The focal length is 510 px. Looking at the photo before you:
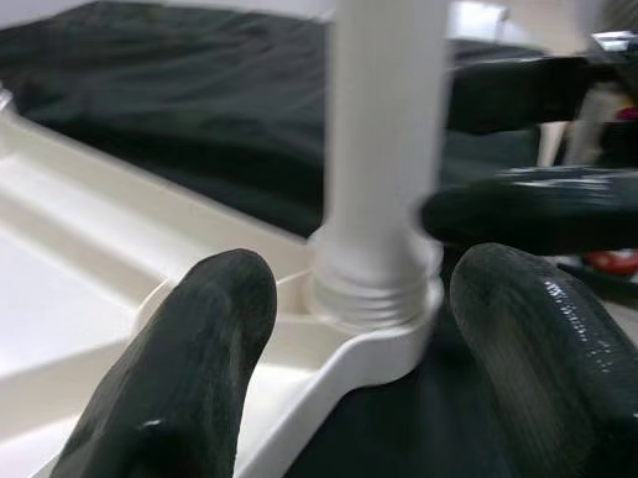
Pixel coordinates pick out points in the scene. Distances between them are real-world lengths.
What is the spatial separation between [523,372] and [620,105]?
13.9cm

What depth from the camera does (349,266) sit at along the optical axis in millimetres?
190

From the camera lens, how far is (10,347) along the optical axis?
0.215 m

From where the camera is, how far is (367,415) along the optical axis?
20.4cm

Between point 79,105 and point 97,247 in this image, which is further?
point 79,105

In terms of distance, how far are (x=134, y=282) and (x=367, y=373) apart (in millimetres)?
119

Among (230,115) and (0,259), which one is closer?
(0,259)

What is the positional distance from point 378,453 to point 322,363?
41mm

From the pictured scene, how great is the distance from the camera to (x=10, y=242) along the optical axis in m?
0.267

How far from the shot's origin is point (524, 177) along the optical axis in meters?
0.141

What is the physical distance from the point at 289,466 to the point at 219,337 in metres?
0.141

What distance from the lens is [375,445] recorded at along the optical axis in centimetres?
19.4

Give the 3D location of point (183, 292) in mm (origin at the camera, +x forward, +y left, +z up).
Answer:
(77, 20, -8)

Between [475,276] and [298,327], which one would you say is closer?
[475,276]

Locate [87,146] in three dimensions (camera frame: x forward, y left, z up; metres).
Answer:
(0.341, 0.157, 0.063)

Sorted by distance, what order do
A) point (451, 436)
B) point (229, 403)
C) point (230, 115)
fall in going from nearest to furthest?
point (229, 403), point (451, 436), point (230, 115)

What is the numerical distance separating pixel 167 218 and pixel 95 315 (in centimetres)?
6.4

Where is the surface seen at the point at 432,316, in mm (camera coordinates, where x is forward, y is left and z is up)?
(213, -49, -33)

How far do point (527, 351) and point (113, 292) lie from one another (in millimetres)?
215

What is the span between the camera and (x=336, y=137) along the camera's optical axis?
0.169m

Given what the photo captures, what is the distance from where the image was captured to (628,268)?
3.338 feet

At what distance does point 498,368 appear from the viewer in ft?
0.260

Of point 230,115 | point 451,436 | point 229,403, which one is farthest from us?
point 230,115
